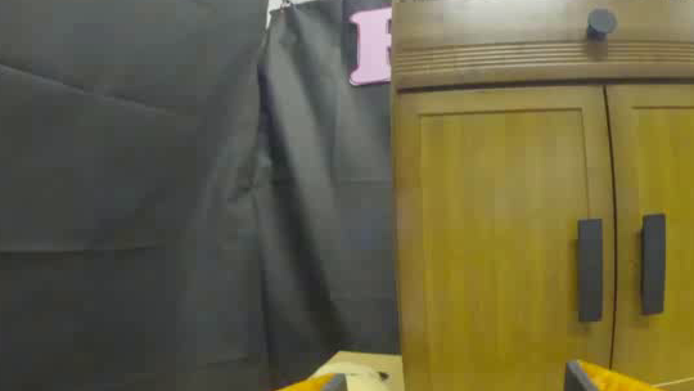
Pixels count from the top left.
The distance separating the shoe cabinet @ x=587, y=138 and the spot at x=605, y=275 is roughly 9.1 inches.
Relative to the camera, the shoe cabinet @ x=587, y=138 sits at a depth of 19.9 inches.
The camera sees the spot at x=542, y=152 at a depth of 21.0 inches.
The range from the camera to the spot at x=471, y=49 is 21.9 inches.
The spot at x=617, y=342 sits 18.9 inches from the camera.
In camera coordinates, the spot at x=564, y=304 has a depth of 20.7 inches.
The image puts the spot at x=605, y=275 at a depth of 19.3 inches.
